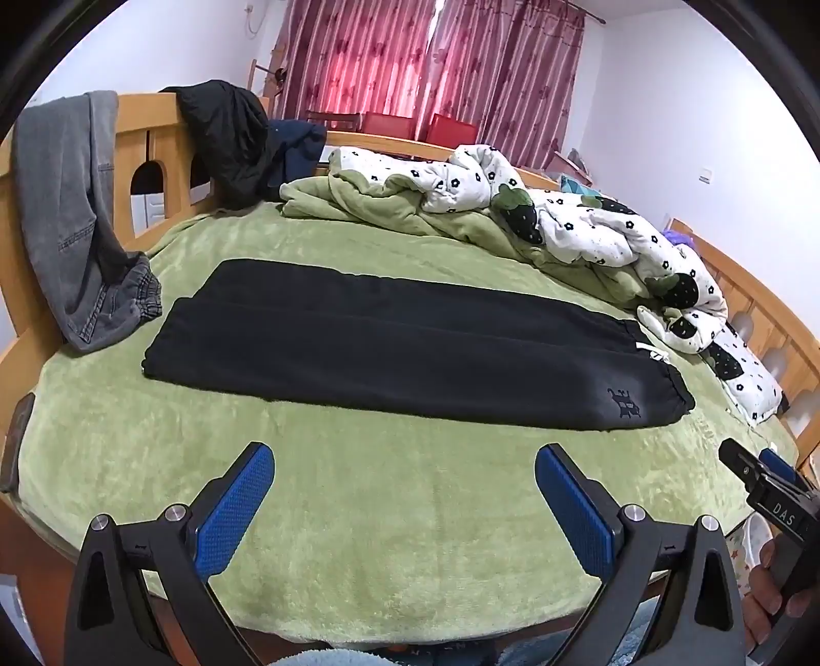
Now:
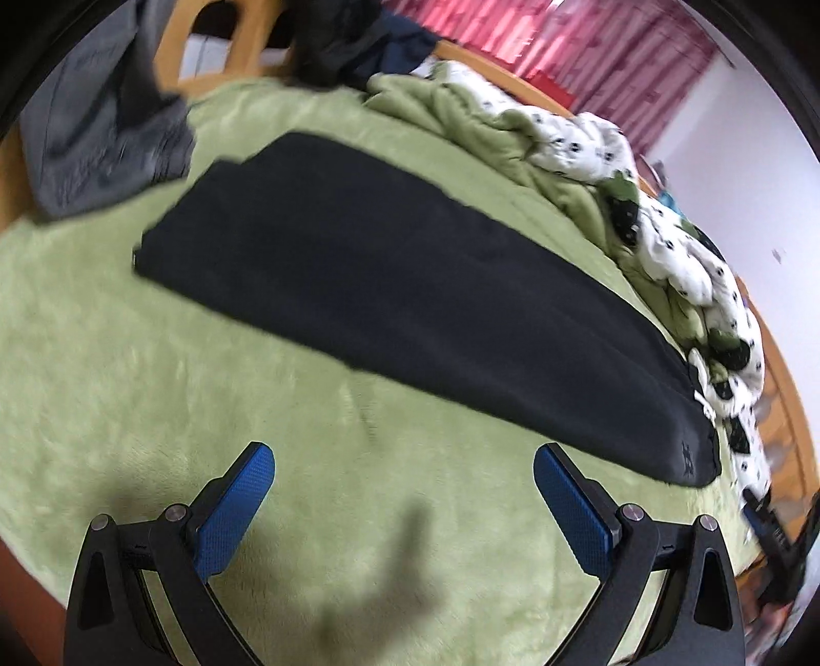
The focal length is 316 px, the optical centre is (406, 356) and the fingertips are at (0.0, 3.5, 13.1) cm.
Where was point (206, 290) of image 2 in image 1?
[186, 377]
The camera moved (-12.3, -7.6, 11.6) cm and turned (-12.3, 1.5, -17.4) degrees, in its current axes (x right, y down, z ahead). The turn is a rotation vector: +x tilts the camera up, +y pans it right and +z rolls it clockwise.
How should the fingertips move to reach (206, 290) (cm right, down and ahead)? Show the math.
Same point in image 1: (186, 377)
Lens distortion: too large to triangulate
Depth ≈ 17.2 cm
Right of the camera ≈ -13.0 cm
Down from the camera ≈ -4.2 cm
Offset = (right, down, depth) − fingertips = (-13.0, -4.2, 17.2) − (0.0, 3.5, 13.1) = (-13.0, -7.7, 4.1) cm
Between the fingers? no
